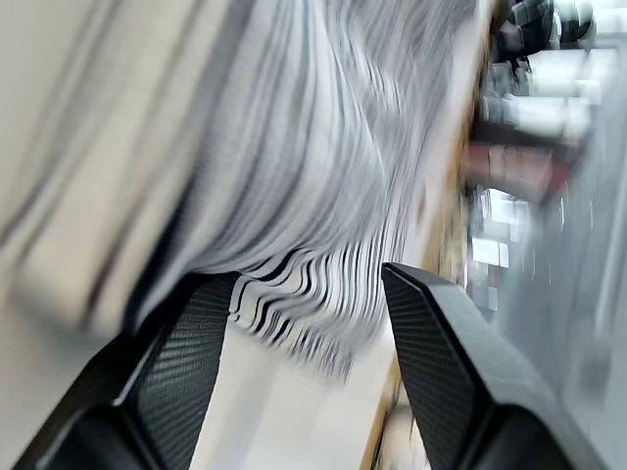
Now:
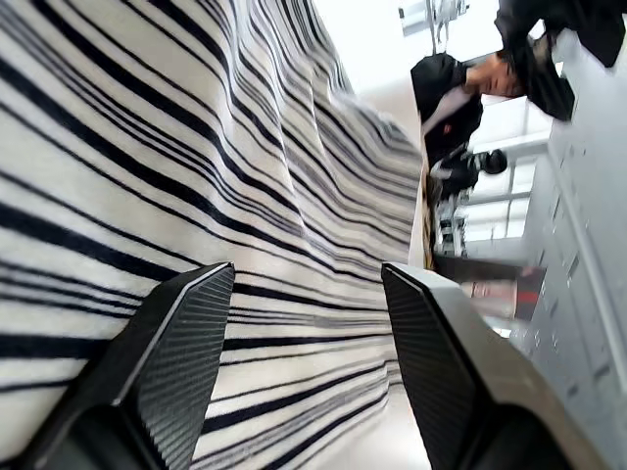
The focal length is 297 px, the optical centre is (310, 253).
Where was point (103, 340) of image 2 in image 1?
moved
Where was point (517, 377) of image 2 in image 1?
on the gripper
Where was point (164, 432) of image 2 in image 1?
on the gripper
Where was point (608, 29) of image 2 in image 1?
out of view
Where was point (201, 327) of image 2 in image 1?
on the gripper
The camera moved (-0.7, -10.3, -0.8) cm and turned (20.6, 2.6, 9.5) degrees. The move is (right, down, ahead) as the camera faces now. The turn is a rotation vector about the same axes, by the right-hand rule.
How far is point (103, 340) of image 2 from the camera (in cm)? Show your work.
In image 1: it moved, so can't triangulate
Estimated depth ≈ 7.5 cm
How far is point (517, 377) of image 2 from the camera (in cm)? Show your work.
In image 1: it moves with the camera, so can't triangulate
Estimated depth ≈ 5.5 cm
